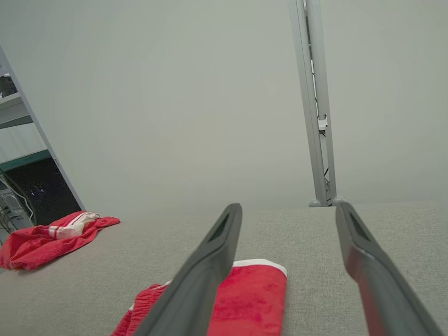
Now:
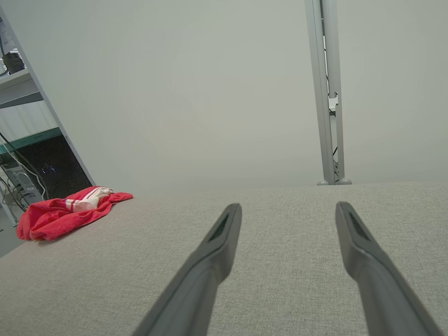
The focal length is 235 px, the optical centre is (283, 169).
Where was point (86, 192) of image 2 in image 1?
[71, 218]
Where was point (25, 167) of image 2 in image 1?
[13, 189]
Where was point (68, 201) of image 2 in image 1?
[51, 228]
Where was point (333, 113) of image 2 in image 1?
[322, 133]
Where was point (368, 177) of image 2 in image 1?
[361, 197]
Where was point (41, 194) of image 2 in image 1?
[29, 216]
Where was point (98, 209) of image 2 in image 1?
[83, 235]
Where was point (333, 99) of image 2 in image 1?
[322, 121]
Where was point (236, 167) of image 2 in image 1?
[228, 188]
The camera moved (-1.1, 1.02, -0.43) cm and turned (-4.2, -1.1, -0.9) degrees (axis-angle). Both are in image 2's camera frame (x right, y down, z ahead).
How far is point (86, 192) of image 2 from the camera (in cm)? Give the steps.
In image 1: (71, 218)
Lens distortion: too large to triangulate
Estimated depth ≈ 55.2 cm
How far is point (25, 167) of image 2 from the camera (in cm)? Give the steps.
In image 1: (13, 189)
Lens distortion: too large to triangulate
Estimated depth ≈ 135.0 cm
